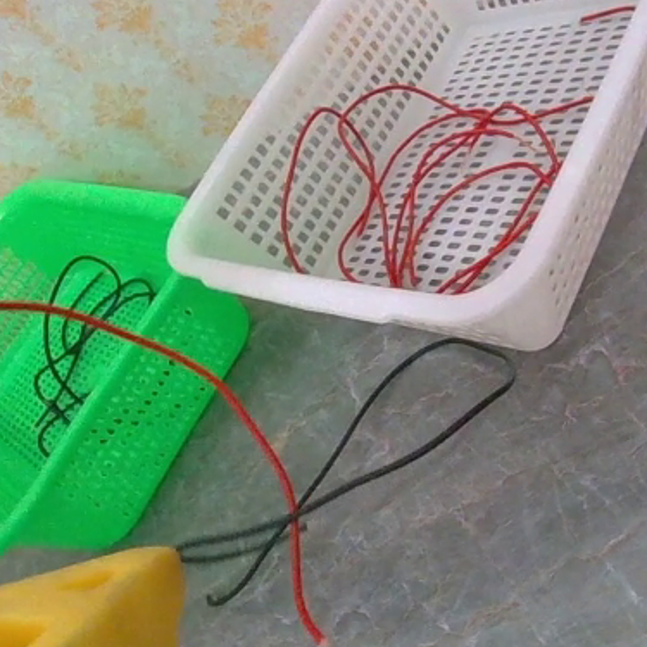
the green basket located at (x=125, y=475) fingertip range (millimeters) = 392
